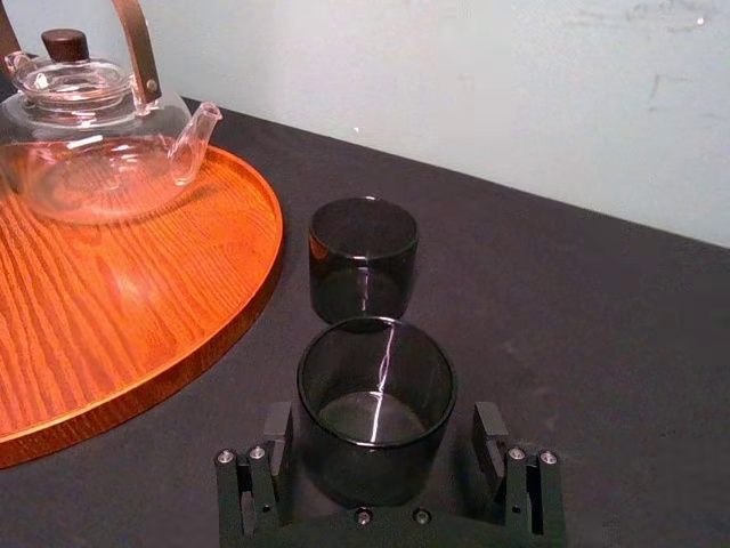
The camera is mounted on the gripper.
Identify whichever of the spout at (186, 154) and the tray at (118, 313) lies farther from the camera. spout
What is the Euclidean distance between the tray at (118, 313) and the spout at (186, 154) in centimeters? Digits only. 13.1
What would the spout at (186, 154) measure tip to tip in centimeters? Digits only. 6.6
